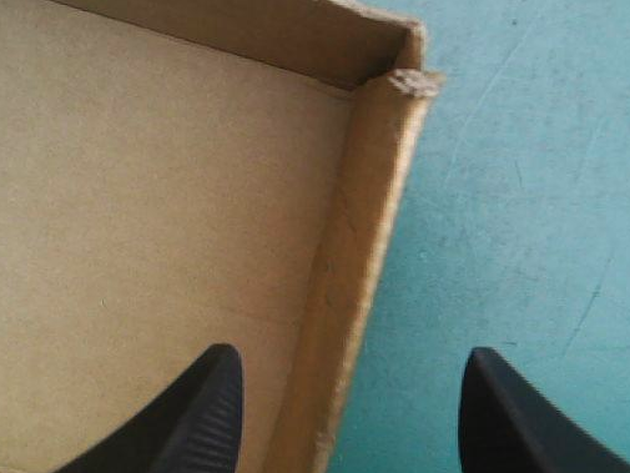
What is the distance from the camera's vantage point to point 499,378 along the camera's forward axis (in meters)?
0.102

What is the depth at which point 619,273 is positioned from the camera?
0.760 feet

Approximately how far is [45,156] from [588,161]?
19.8 cm

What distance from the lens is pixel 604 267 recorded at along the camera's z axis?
23.1 cm

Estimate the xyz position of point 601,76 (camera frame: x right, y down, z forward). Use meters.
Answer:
(0.106, -0.059, 0.224)

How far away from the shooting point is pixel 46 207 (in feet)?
0.746

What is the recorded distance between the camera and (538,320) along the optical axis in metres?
0.234

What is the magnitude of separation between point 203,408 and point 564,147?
0.182 m

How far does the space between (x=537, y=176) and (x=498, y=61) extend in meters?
0.045

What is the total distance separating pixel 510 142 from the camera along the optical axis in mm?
227

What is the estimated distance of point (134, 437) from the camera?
0.086 meters

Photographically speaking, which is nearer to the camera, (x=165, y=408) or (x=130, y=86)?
(x=165, y=408)

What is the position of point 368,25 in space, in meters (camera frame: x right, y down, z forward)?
(0.012, -0.047, 0.137)

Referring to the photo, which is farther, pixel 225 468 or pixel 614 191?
pixel 614 191

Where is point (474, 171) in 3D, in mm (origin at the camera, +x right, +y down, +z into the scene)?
(60, -24, 228)

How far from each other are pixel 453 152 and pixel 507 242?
4.0 centimetres

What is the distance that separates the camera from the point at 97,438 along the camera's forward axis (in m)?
0.238

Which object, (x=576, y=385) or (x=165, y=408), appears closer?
(x=165, y=408)

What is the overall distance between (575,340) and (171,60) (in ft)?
0.600

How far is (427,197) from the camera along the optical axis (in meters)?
0.229

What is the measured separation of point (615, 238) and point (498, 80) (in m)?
0.075
